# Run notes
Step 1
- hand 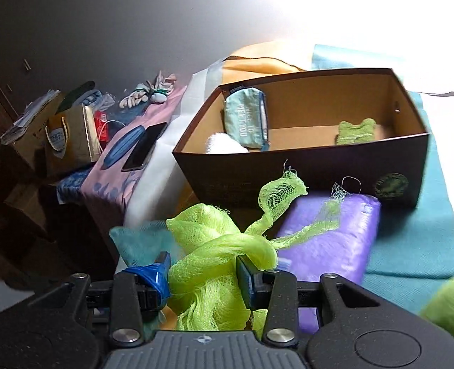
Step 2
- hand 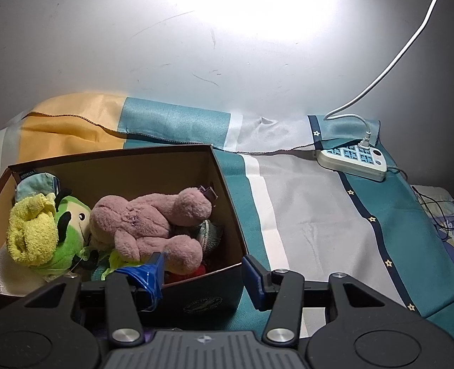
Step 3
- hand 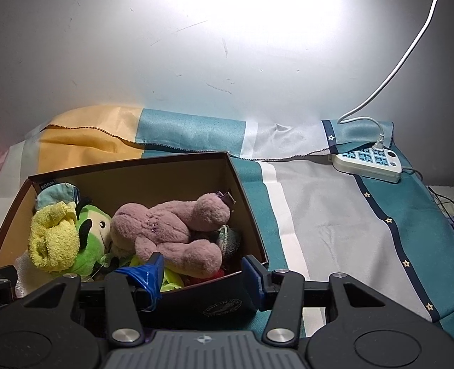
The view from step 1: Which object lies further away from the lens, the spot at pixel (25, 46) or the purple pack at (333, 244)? The spot at pixel (25, 46).
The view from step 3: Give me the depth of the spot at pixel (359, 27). ~0.475 m.
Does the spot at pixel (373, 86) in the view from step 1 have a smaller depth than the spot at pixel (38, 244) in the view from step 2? No.
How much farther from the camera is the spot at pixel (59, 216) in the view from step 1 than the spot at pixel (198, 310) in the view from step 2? 0.774 m.
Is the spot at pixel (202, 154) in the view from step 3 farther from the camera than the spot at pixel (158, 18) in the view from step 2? No.
